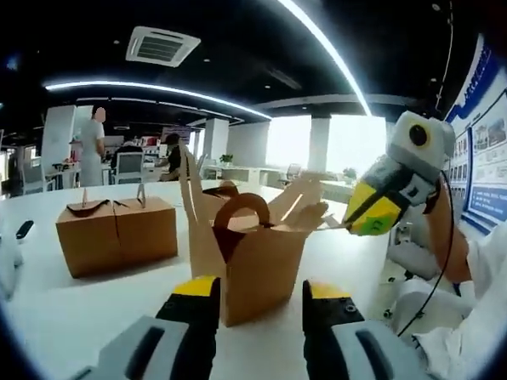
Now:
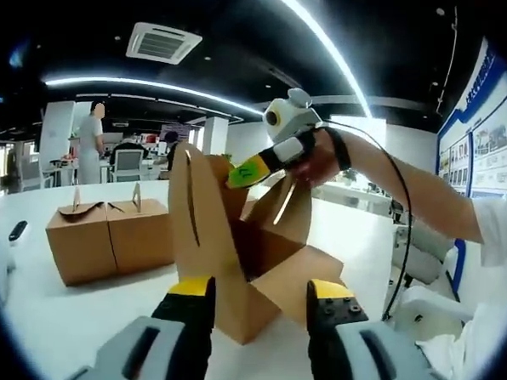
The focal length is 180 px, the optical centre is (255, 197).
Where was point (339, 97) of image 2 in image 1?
[339, 96]
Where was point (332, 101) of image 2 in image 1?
[331, 100]
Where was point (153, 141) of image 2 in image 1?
[154, 144]
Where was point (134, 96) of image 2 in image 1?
[135, 99]
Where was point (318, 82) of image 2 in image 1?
[317, 82]
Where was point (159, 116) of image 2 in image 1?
[160, 119]
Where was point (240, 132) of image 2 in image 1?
[240, 133]
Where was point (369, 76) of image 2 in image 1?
[368, 75]
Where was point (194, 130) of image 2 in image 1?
[194, 132]
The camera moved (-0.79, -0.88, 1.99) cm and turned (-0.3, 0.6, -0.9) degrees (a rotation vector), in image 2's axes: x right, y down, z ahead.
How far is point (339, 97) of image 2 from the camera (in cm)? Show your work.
In image 1: (339, 96)
Lens distortion: too large to triangulate
Depth ≈ 323.1 cm
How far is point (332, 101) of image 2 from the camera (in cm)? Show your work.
In image 1: (331, 100)
Lens distortion: too large to triangulate
Depth ≈ 336.5 cm
